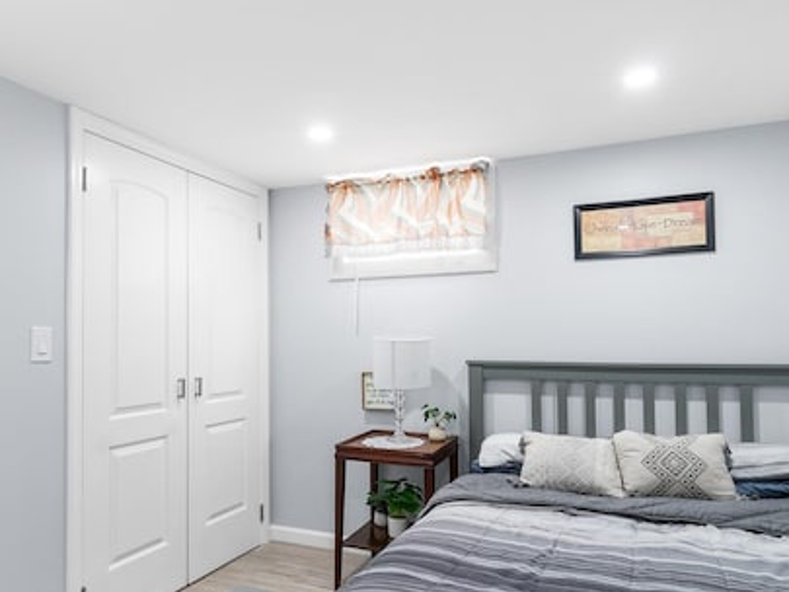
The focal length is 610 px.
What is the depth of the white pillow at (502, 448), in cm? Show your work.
Opposite edges: (477, 455), (522, 455)
Physical span ~ 21.7 cm
Span in pixels = 522 - 477 = 45 px
Depth = focal length * physical span / span in pixels = 610 * 21.7 / 45 = 294.2 cm
